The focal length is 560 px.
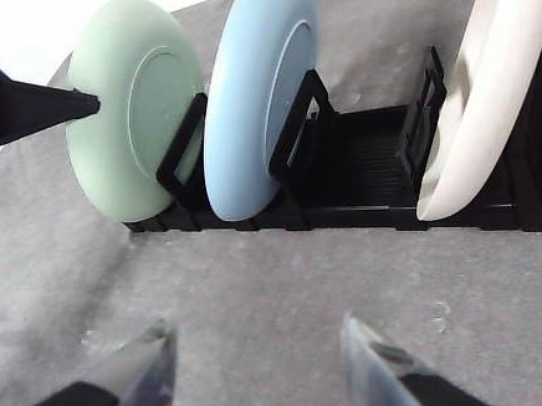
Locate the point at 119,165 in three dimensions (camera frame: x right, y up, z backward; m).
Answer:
(-0.124, 0.030, -0.458)

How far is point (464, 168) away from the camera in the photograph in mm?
283

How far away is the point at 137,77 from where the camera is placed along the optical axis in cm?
46.2

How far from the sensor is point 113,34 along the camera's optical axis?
0.442 m

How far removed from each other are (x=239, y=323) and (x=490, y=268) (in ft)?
0.629

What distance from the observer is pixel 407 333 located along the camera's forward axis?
366 millimetres

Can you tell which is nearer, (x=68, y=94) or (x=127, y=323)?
(x=68, y=94)

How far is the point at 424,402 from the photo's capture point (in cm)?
8.9

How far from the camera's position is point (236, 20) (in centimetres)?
33.9

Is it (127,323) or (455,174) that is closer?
(455,174)

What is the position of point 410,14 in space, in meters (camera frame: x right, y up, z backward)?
(0.139, 0.188, -0.569)

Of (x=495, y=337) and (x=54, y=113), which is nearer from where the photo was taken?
(x=495, y=337)

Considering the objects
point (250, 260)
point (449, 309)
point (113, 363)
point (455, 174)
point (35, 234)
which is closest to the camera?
point (113, 363)

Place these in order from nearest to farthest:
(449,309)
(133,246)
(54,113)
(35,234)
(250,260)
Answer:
1. (449,309)
2. (54,113)
3. (250,260)
4. (133,246)
5. (35,234)

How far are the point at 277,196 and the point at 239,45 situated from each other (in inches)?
6.23

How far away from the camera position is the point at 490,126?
266 millimetres

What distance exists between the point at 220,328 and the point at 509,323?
8.53 inches

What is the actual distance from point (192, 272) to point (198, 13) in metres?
0.483

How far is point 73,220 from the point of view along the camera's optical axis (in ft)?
2.191

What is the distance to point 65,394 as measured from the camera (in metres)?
0.089

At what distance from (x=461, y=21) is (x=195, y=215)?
30.1 cm

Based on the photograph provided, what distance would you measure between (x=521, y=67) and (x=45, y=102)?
30.8 centimetres

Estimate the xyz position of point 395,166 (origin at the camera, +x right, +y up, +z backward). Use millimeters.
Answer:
(100, 29, -451)
